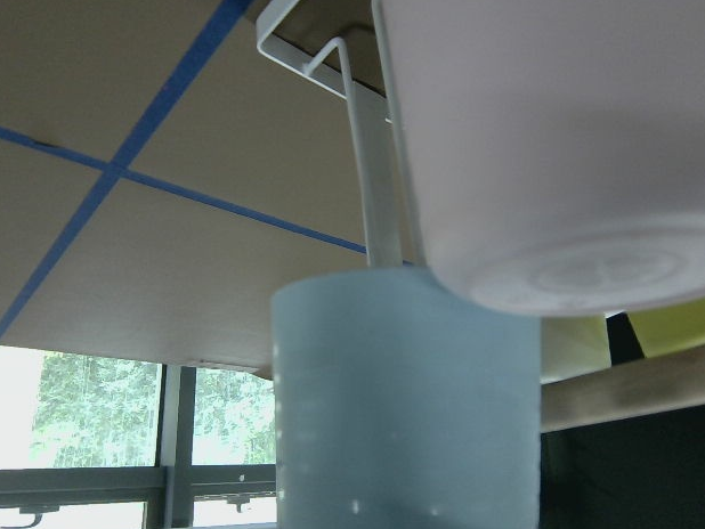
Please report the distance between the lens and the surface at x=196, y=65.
24.4 cm

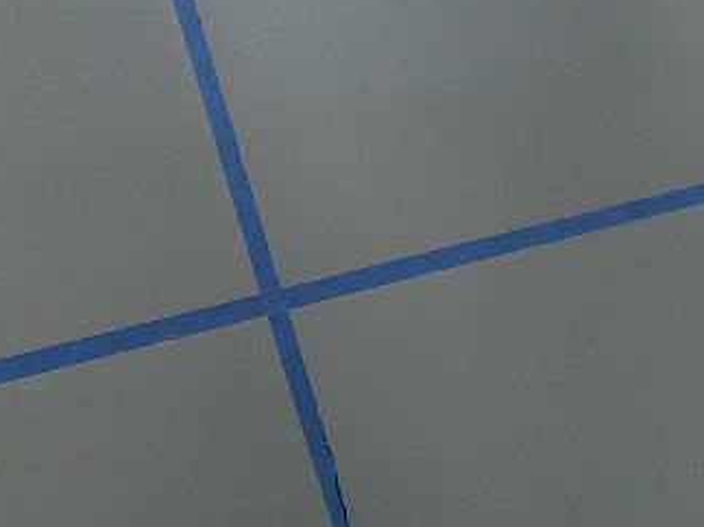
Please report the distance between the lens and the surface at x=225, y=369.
42.9 cm

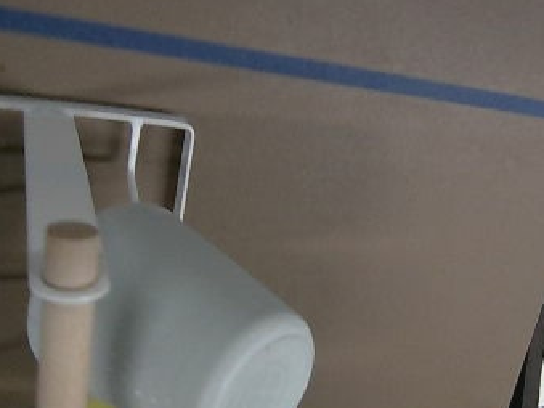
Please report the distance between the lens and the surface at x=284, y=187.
40.4 cm

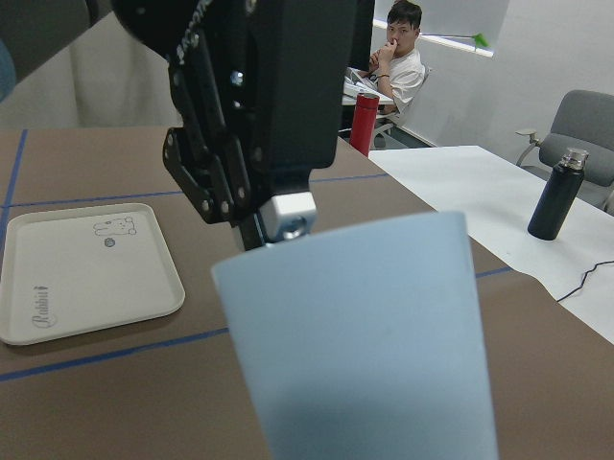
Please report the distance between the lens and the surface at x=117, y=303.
59.9 cm

